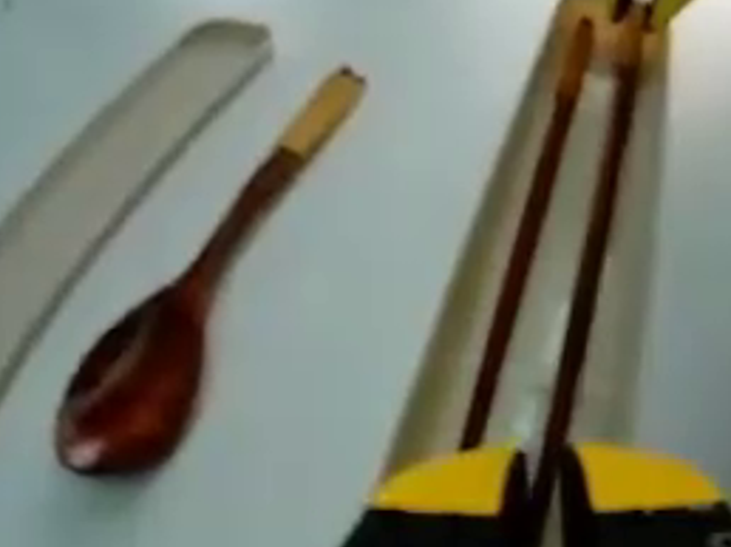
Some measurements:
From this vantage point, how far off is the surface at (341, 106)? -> 9.3 inches
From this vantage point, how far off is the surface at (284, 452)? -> 6.3 inches
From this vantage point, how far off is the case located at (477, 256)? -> 7.4 inches
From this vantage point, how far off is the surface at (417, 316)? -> 7.1 inches
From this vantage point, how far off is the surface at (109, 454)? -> 6.0 inches
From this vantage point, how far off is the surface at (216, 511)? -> 6.0 inches
